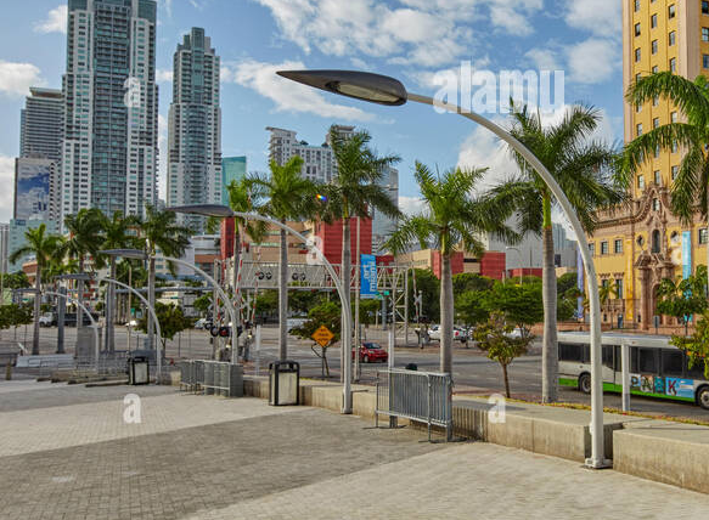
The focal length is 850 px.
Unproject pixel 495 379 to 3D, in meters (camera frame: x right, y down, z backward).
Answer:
(7.43, 6.19, -44.79)

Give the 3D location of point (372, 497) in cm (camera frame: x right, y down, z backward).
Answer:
(32, 325, -1241)

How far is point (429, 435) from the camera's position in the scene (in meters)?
18.2

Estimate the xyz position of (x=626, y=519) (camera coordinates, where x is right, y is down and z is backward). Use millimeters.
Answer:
(3284, 3106, -10277)

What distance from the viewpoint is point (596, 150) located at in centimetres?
2452

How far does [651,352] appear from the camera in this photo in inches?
1246

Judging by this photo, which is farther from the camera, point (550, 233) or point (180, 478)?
point (550, 233)

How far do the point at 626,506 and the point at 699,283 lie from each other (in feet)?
144

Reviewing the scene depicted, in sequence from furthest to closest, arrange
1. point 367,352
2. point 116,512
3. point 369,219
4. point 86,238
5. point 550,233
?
point 86,238
point 367,352
point 369,219
point 550,233
point 116,512

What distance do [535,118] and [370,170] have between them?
12219mm

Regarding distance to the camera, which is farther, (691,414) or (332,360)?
(332,360)

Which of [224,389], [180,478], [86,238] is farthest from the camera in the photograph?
[86,238]

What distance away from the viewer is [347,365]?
2253cm

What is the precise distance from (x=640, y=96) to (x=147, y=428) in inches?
572

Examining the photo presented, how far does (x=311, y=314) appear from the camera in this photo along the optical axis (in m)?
47.3

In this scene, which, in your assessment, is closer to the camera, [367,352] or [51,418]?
[51,418]

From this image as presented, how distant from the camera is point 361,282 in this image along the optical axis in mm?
42603

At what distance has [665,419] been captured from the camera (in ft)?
53.7

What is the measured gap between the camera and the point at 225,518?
11570mm

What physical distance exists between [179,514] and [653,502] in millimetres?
6129

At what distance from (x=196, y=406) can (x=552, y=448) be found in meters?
15.6

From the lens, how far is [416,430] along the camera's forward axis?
19.2 meters

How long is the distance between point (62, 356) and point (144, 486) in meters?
55.9
